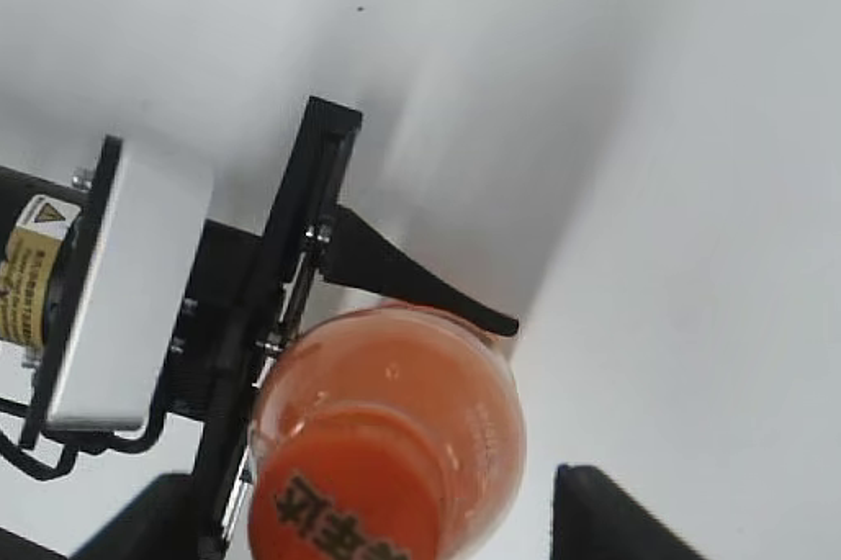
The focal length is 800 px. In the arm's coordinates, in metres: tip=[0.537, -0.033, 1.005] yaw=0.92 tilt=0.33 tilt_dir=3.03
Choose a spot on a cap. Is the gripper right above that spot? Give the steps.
Cap: pixel (350, 521)
Where the gripper would land: (377, 531)
Offset right in the image ~ -0.003 m
Offset up in the image ~ 0.003 m
Image right, in the arm's axes = (cos(yaw), sin(yaw)) = (cos(0.92), sin(0.92)) = (0.606, 0.796)
Image up, in the arm's axes = (-sin(yaw), cos(yaw)) = (-0.796, 0.606)
Move = offset right * image right + offset up * image up = -0.003 * (0.606, 0.796) + 0.003 * (-0.796, 0.606) = (-0.004, -0.001) m
Target = tip + move = (0.537, -0.033) + (-0.004, -0.001) = (0.533, -0.034) m
Distance to move = sqrt((-0.004)**2 + (-0.001)**2) = 0.004 m
Lined up (within 0.02 m)? 0.004 < 0.02, so yes
